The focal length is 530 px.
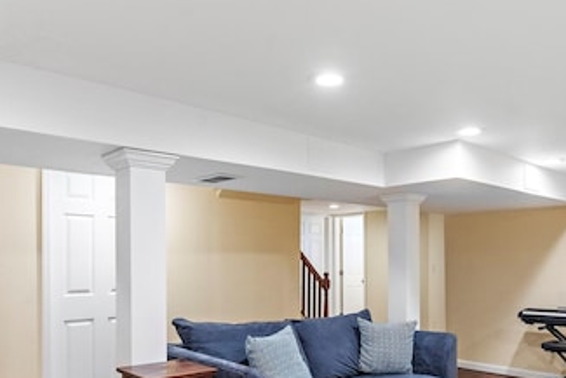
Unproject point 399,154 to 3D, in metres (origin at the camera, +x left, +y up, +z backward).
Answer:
(-0.92, 0.26, -4.11)

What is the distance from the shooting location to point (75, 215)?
14.0ft

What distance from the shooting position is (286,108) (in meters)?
3.09

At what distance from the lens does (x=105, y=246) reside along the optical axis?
437 cm

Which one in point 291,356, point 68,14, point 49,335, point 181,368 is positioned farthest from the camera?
point 49,335

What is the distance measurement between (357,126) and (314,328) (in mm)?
1433

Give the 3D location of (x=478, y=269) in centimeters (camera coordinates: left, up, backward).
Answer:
(-238, -98, -617)

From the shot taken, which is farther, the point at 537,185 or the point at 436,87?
the point at 537,185

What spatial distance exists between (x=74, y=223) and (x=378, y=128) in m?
2.49

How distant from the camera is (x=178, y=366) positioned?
2.68 meters

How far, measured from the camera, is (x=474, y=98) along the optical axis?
2.84 meters

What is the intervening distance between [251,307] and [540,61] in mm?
3503

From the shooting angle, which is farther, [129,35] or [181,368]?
[181,368]

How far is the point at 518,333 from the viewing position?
18.7 ft

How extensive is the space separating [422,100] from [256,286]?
9.25 feet

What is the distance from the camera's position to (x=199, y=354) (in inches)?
117

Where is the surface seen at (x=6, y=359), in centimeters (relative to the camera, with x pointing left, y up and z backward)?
(193, -121, -370)

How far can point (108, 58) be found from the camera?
2.44 metres

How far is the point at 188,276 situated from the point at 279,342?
1.74m

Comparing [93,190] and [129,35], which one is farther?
[93,190]

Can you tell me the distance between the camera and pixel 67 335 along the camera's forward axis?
13.4 ft

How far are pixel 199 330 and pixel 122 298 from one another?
526 mm

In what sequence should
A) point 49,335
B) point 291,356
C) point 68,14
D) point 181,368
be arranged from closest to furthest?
1. point 68,14
2. point 181,368
3. point 291,356
4. point 49,335
